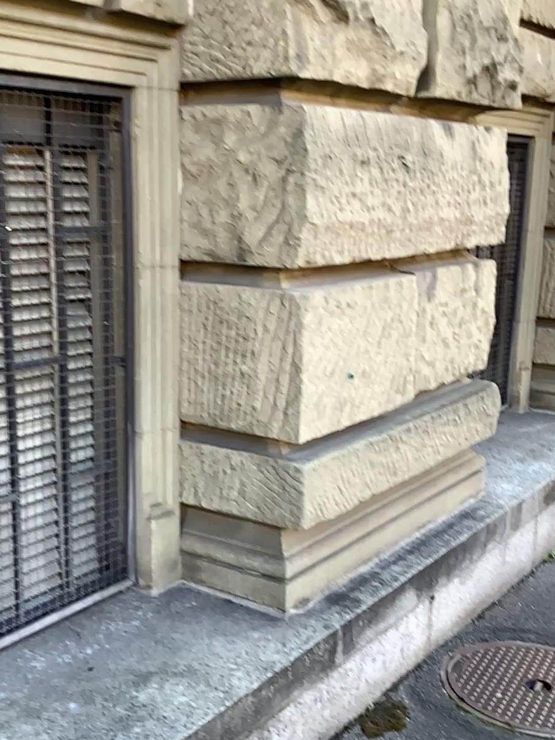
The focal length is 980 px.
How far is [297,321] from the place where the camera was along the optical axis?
2808 millimetres

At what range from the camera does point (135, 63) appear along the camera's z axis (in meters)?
2.72

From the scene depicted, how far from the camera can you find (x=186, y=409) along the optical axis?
2.98 metres

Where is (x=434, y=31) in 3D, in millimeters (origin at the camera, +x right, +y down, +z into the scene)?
(527, -1132, 3306)

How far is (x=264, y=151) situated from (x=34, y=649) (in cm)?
151

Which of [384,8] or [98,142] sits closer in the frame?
[98,142]

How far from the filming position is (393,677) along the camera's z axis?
10.7 ft

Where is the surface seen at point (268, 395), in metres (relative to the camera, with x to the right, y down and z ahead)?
(-0.02, 0.07, 2.83)

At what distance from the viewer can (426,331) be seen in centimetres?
355

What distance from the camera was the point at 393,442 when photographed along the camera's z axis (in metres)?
3.34

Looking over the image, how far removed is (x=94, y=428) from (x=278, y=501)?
0.60m

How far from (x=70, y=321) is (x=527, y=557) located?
7.79 ft

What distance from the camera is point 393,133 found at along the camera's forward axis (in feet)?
10.2

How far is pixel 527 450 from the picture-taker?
4.84 m

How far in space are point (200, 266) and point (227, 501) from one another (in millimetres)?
712

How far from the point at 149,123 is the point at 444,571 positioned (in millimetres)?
2034

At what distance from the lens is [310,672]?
9.37 feet

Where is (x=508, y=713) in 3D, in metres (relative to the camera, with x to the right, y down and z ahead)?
(0.73, 1.08, 3.06)

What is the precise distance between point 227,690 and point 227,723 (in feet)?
0.28
